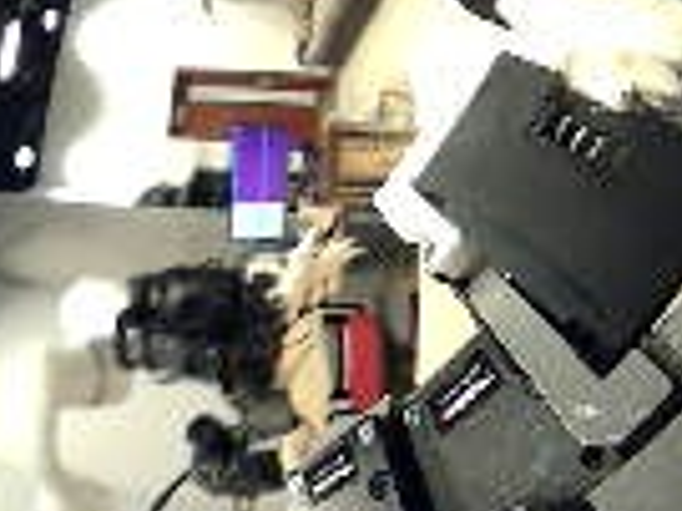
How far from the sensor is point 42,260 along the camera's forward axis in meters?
2.20

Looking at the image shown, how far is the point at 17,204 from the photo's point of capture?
209.5 cm

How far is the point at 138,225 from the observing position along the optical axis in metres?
2.27

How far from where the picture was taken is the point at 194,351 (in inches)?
13.08
